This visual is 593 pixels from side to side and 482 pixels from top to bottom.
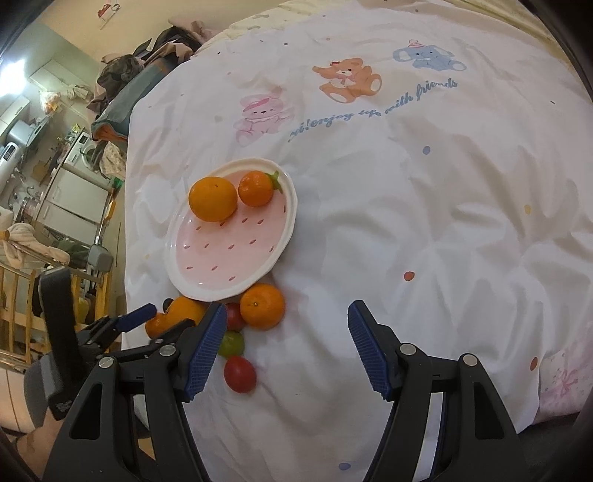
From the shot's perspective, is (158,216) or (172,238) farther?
(158,216)

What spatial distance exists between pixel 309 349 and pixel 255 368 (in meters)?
0.07

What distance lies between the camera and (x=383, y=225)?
0.658 feet

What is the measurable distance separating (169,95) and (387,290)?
71.5cm

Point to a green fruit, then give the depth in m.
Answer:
[232, 343], 0.215 m

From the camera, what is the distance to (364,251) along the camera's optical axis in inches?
7.94

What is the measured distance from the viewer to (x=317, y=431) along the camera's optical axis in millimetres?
149

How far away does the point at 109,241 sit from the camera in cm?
168.3

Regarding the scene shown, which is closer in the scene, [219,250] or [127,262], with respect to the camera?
[219,250]

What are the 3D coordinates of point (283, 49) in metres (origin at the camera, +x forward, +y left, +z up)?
(0.406, 0.009, 0.483)

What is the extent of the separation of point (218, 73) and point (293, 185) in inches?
19.94

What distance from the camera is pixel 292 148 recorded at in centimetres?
28.4

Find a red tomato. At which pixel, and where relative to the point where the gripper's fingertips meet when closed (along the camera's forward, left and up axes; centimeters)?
(240, 373), offset (6.3, 4.6, -8.5)

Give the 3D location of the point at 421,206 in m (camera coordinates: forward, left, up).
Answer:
(0.191, -0.129, 0.039)

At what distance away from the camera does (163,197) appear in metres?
0.37

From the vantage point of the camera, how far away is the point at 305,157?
0.27 metres

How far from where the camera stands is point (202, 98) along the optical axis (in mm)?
455

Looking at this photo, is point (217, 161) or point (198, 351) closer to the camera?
point (198, 351)

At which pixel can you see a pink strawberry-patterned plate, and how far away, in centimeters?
(174, 274), 27.0 centimeters

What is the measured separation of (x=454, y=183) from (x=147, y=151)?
0.58 m
